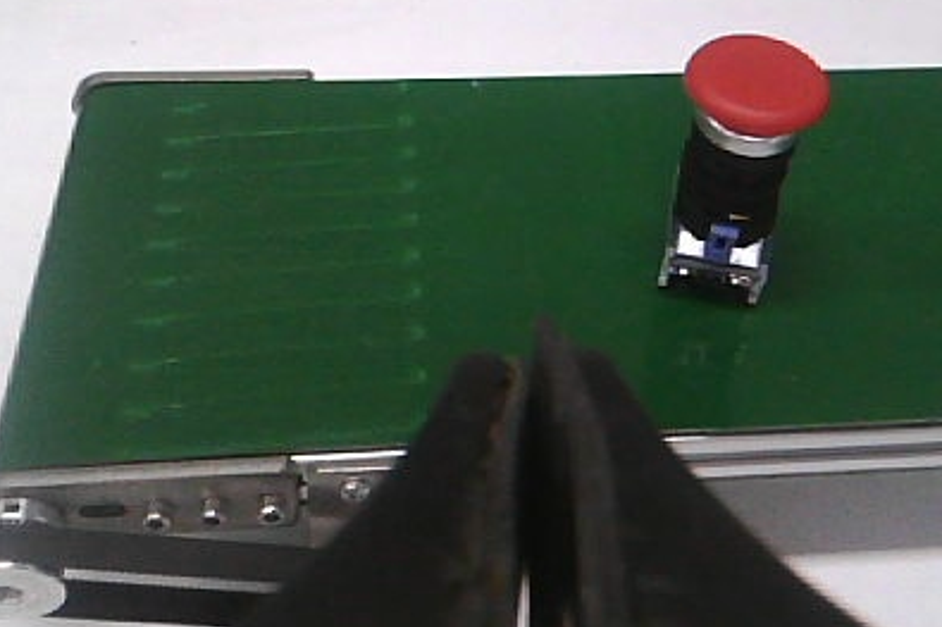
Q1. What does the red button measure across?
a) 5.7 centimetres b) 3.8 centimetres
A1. b)

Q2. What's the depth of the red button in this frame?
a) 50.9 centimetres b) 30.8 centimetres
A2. b)

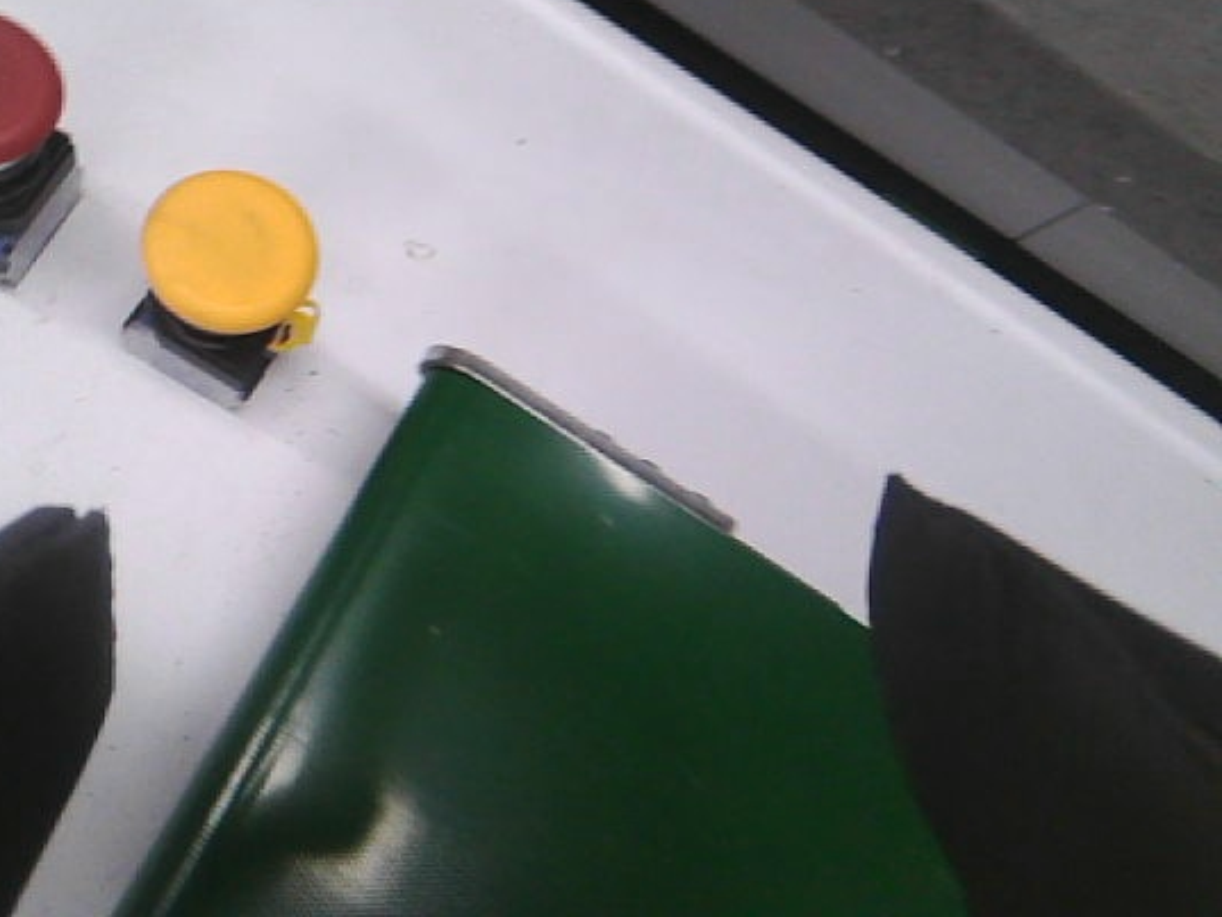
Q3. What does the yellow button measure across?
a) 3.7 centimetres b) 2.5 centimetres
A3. a)

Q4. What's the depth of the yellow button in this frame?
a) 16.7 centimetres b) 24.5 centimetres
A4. b)

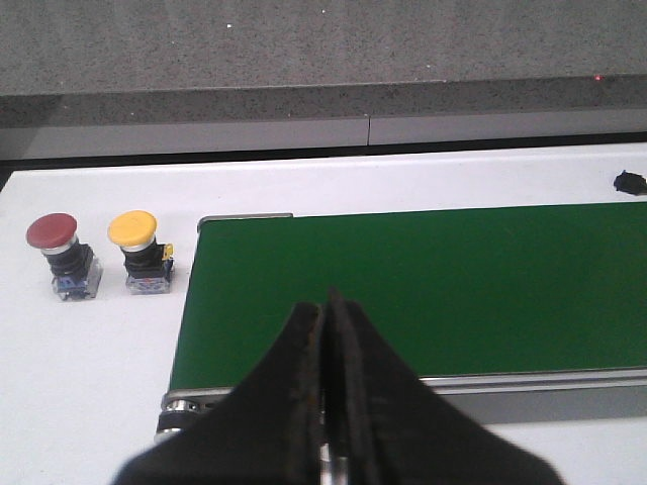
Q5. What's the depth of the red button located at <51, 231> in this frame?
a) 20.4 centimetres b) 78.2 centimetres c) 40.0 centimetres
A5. c)

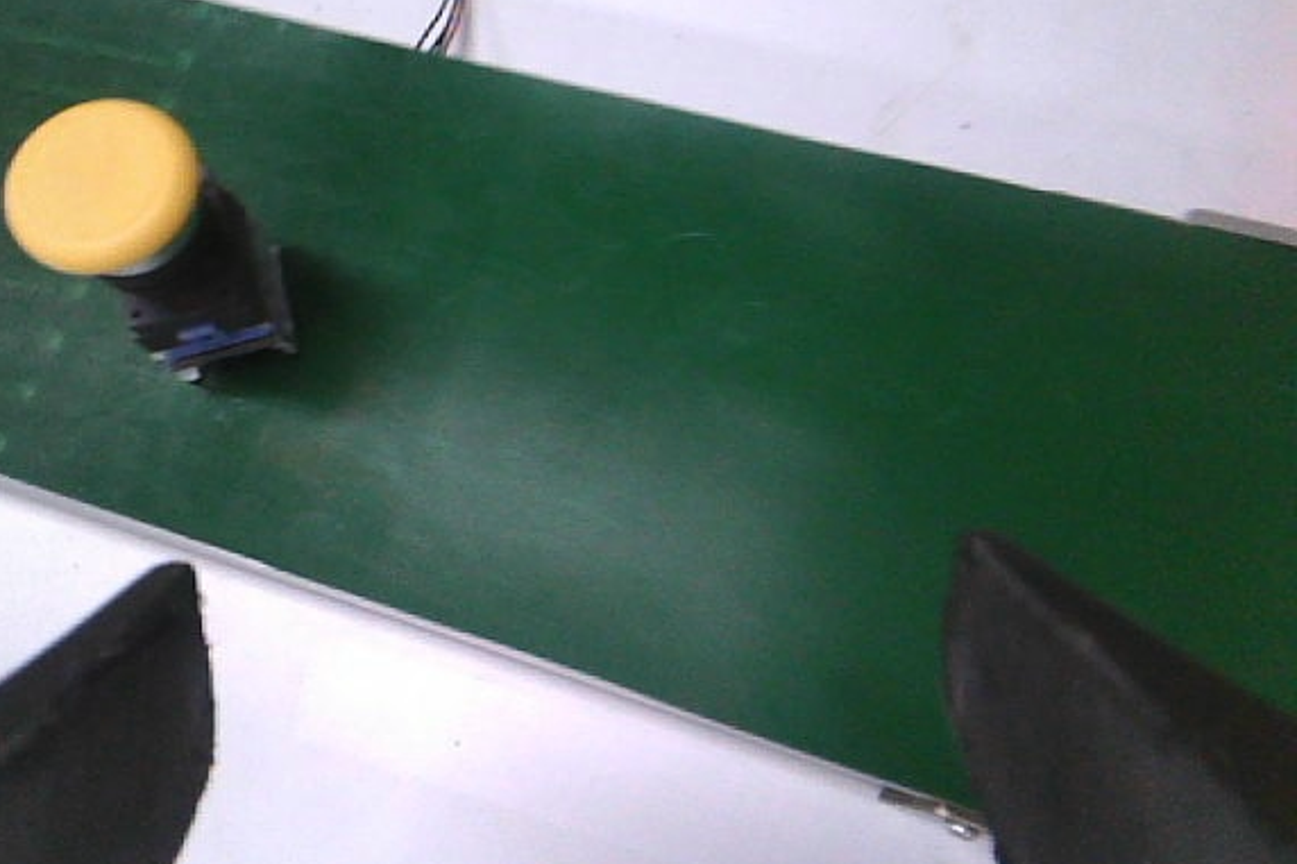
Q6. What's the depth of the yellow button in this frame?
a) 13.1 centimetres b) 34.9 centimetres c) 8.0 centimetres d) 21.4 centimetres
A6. d)

